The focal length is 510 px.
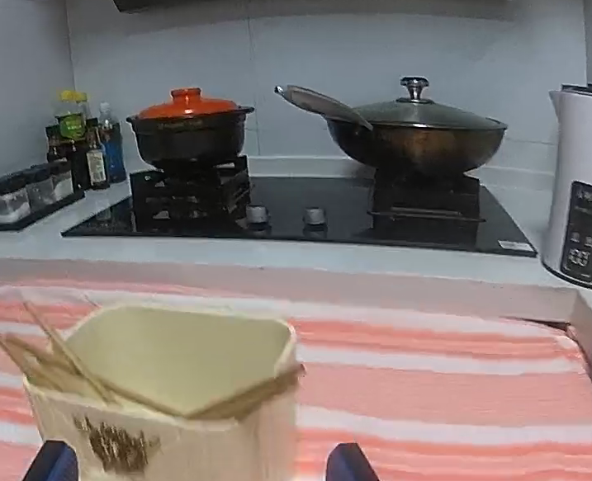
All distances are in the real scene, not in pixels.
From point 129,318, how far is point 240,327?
93 mm

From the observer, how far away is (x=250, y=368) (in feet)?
1.192

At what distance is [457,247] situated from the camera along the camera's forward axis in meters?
0.692

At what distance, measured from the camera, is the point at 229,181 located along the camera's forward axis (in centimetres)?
94.1

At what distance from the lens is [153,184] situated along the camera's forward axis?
0.916 meters

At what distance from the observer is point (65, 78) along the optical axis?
1.165 m

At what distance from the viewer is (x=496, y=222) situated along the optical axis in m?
0.800

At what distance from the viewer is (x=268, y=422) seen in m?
0.277

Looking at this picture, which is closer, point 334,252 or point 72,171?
point 334,252

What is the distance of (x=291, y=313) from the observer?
60.0 cm

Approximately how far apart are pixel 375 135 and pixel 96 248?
0.456 meters

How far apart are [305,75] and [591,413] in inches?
36.57

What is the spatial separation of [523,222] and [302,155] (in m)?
0.550

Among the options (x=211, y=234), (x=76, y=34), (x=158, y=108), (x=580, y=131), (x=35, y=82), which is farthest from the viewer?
(x=76, y=34)

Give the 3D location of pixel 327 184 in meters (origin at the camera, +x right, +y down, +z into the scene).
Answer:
(0.067, -0.117, 1.057)

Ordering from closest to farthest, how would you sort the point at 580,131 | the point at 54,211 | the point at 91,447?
the point at 91,447, the point at 580,131, the point at 54,211

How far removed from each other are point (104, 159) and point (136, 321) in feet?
2.891

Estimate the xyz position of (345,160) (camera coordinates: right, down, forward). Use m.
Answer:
(0.118, -0.186, 1.171)

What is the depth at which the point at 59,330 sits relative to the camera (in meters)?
0.582

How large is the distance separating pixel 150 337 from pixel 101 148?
89.0cm

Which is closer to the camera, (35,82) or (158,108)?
(158,108)

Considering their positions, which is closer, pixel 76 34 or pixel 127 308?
pixel 127 308

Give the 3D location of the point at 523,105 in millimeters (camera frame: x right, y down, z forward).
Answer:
(525, -317, 1048)
